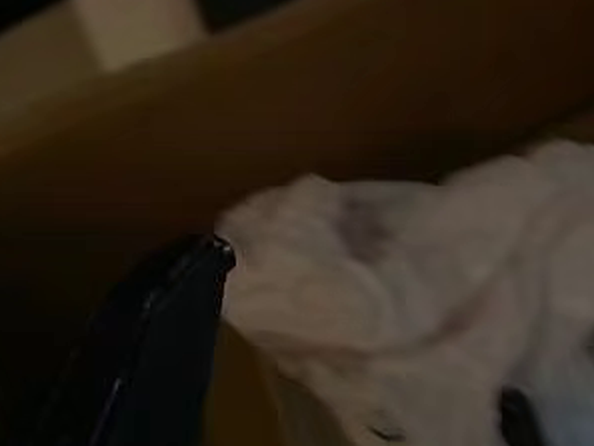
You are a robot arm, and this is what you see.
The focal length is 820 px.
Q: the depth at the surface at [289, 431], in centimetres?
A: around 43.6 cm
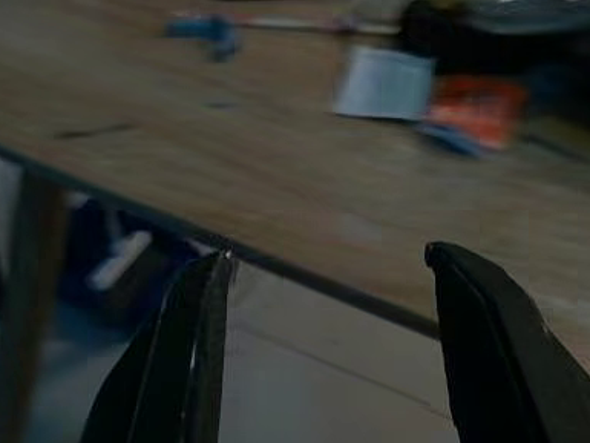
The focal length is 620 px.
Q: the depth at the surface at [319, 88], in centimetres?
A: around 40.1 cm
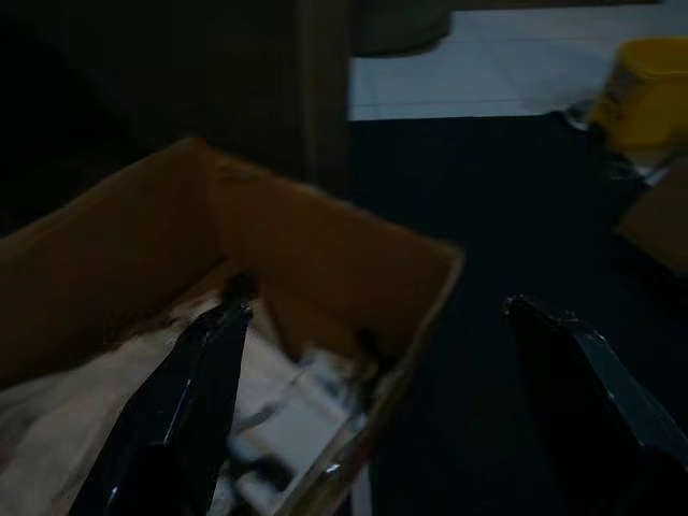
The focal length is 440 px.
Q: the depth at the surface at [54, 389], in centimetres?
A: around 34.3 cm
